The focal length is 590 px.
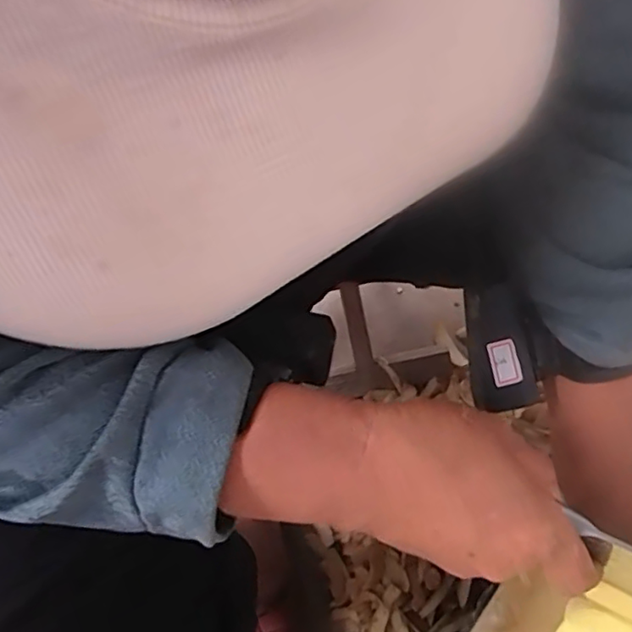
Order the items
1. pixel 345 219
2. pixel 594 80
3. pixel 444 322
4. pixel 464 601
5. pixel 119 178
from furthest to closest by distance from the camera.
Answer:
pixel 444 322 > pixel 464 601 > pixel 594 80 > pixel 345 219 > pixel 119 178

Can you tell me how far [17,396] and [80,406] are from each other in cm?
2.2

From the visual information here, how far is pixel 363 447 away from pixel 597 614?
0.744 feet

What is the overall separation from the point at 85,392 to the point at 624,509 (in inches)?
10.51

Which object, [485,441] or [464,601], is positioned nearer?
[485,441]

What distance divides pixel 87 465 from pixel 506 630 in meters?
0.278

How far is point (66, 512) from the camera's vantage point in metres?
0.242

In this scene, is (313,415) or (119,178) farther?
(313,415)

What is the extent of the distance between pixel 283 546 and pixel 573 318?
1.519ft

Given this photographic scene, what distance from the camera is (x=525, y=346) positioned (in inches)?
11.82

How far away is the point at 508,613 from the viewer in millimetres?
356

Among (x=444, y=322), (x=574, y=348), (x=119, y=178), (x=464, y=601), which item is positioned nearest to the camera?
(x=119, y=178)

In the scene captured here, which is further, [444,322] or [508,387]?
[444,322]

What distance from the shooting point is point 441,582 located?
562 mm

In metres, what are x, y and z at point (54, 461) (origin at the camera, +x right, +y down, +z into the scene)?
(-0.093, 0.055, 0.235)

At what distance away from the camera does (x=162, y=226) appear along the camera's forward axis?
186mm

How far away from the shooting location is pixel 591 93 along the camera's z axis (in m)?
0.249

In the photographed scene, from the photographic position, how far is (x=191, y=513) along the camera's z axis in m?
0.229

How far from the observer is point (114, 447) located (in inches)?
9.00

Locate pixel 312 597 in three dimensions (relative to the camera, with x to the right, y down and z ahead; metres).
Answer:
(-0.001, 0.304, 0.625)

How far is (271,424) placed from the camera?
235 millimetres

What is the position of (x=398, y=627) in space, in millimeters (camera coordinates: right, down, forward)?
(86, 320, 579)

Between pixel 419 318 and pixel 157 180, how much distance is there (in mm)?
606
